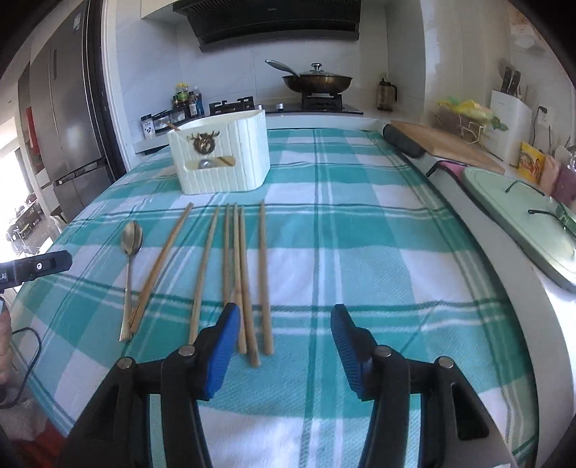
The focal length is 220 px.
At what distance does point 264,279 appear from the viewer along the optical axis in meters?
0.217

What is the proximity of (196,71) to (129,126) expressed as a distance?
0.629m

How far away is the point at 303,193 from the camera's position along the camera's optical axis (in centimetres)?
34.4

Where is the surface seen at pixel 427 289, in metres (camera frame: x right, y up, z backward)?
(0.145, -0.041, -0.187)

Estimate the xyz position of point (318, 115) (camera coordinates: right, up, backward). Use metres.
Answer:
(0.117, 0.463, -0.662)

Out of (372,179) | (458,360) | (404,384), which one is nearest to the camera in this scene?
(404,384)

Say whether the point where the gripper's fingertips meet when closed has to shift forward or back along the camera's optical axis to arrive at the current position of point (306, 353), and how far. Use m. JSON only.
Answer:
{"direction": "forward", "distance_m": 0.029}

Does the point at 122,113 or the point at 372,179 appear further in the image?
the point at 122,113

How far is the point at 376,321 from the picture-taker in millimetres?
172

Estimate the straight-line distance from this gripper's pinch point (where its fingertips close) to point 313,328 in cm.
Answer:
5.9

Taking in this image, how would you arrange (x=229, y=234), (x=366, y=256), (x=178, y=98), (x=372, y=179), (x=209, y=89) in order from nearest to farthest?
(x=366, y=256) < (x=229, y=234) < (x=372, y=179) < (x=178, y=98) < (x=209, y=89)

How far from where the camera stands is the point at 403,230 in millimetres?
258

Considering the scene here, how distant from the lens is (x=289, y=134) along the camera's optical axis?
2.153 feet

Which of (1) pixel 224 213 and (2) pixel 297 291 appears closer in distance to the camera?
(2) pixel 297 291

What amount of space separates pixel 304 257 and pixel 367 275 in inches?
2.78

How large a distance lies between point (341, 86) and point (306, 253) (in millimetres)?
901

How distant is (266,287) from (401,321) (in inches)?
5.10

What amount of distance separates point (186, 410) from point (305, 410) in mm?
108

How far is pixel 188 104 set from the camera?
1015 millimetres

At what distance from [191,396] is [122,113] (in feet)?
3.607

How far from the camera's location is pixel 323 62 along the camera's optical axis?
2.972 feet

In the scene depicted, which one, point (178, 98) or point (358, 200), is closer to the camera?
point (358, 200)

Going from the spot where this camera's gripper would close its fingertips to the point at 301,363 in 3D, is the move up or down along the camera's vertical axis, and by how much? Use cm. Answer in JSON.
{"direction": "down", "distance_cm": 5.0}

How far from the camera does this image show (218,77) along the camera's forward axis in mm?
1005

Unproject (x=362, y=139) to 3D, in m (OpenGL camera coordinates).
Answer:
(0.243, 0.340, -0.597)

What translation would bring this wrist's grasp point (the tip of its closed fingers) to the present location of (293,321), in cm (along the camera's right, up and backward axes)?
(0.7, -2.5, -5.3)

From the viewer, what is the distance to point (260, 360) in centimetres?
15.6
